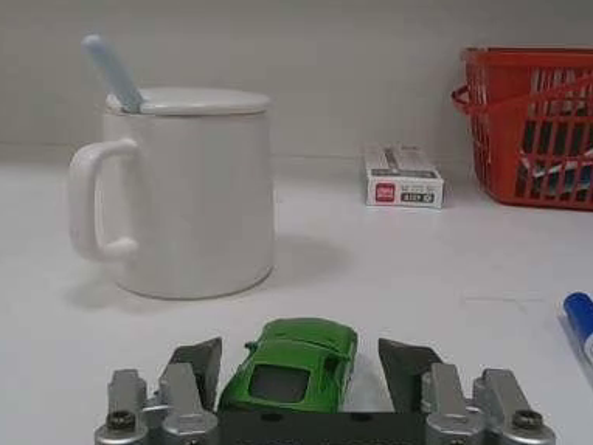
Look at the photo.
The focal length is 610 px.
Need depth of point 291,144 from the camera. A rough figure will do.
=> Point 291,144 sits about 63 cm away.
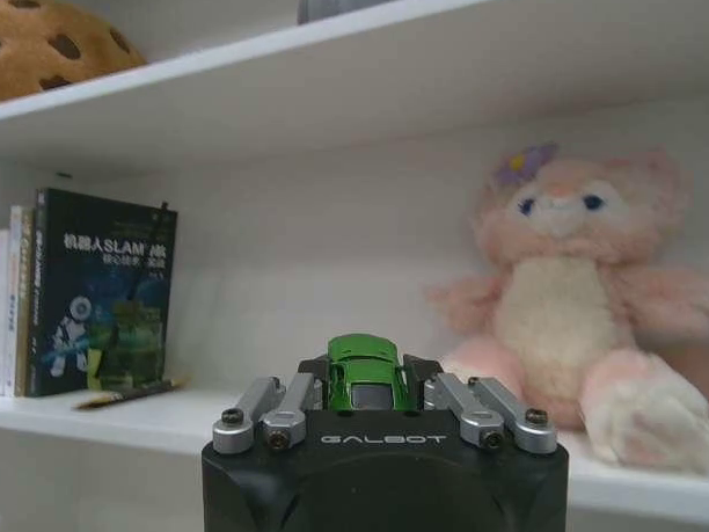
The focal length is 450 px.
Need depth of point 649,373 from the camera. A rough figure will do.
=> Point 649,373 sits about 30 cm away.
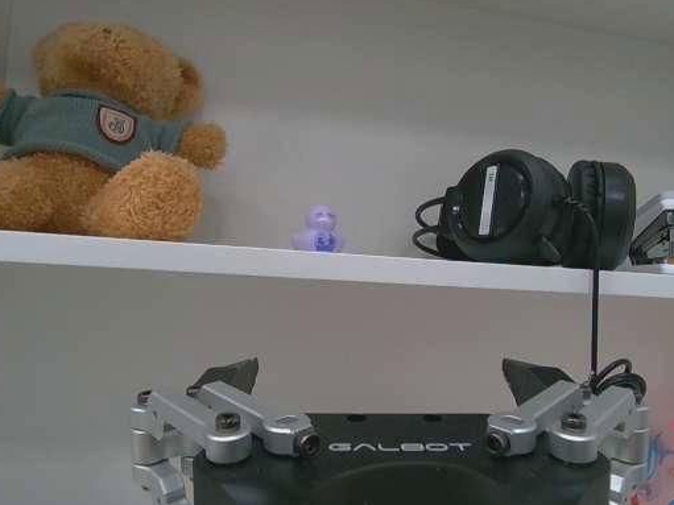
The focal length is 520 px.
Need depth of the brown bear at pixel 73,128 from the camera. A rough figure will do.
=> The brown bear at pixel 73,128 sits about 42 cm away.
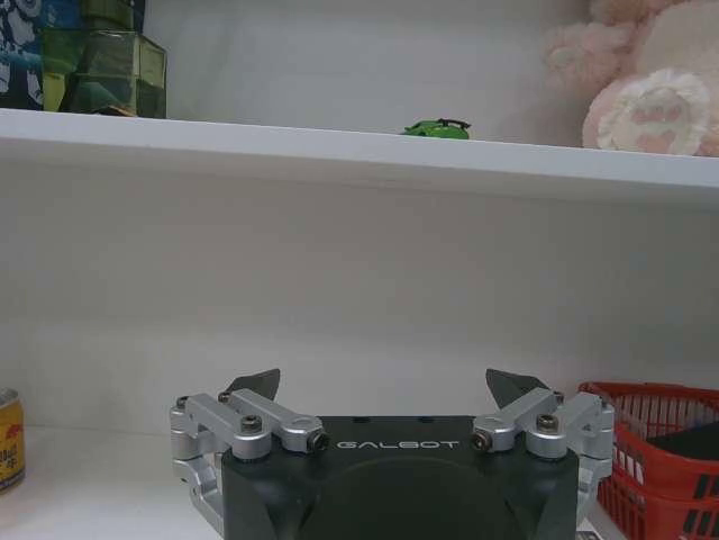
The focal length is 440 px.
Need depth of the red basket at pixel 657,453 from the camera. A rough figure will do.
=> The red basket at pixel 657,453 sits about 37 cm away.
